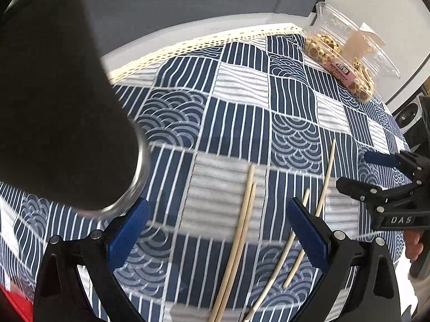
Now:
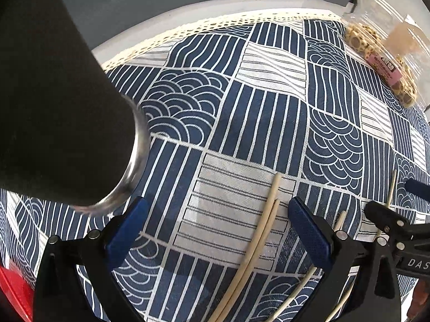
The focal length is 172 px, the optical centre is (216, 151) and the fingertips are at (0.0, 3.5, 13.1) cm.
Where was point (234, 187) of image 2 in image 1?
[220, 177]
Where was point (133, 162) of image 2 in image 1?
[138, 172]
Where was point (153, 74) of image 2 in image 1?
[143, 93]
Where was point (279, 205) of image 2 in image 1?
[256, 187]
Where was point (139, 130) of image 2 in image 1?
[141, 146]
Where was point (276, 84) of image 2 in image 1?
[244, 97]
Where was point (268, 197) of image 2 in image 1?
[247, 182]
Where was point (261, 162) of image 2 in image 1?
[239, 157]
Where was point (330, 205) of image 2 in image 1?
[296, 185]
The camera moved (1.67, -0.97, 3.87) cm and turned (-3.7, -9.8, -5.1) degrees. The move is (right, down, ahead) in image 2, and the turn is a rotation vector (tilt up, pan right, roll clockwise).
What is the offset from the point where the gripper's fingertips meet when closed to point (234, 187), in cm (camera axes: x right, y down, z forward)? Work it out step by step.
In image 1: (220, 177)
Lens distortion: small
Without the rotation = (220, 177) rotated by (3.7, 9.8, 5.1) degrees = (248, 168)
Shift in y = 168 - 187 = -19 px
Pixels from centre = 168 - 151 = 17 px
Depth = (focal length * move down - pixels from centre * move ahead) / shift = (172 * (-0.97) - 17 * 3.87) / (-19) = (-166.84 - 65.79) / (-19) = -232.63 / (-19) = 12.2 cm
Right of the camera = (x - centre x) * depth / focal length = (234 - 216) * 12.2 / 172 = 1.3 cm
Down from the camera = (y - centre y) * depth / focal length = (187 - 151) * 12.2 / 172 = 2.6 cm
Offset = (right, down, depth) - fingertips = (1.3, 2.6, 12.2) - (0.0, 3.5, 13.1) = (1.3, -0.9, -0.9) cm
Would closing now pinch that exact spot? maybe
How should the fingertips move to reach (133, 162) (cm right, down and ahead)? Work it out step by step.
In image 1: (138, 172)
Lens distortion: small
Without the rotation = (138, 172) rotated by (3.7, 9.8, 5.1) degrees = (171, 155)
Shift in x = 171 - 133 = 38 px
Pixels from centre = 171 - 216 = -45 px
Depth = (focal length * move right - pixels from centre * move ahead) / shift = (172 * 1.67 - (-45) * 3.87) / 38 = (287.24 - (-174.15)) / 38 = 461.39 / 38 = 12.1 cm
Right of the camera ≈ -6.4 cm
Down from the camera ≈ 0.8 cm
Offset = (right, down, depth) - fingertips = (-6.4, 0.8, 12.1) - (0.0, 3.5, 13.1) = (-6.4, -2.7, -1.0) cm
Would closing now pinch that exact spot? no
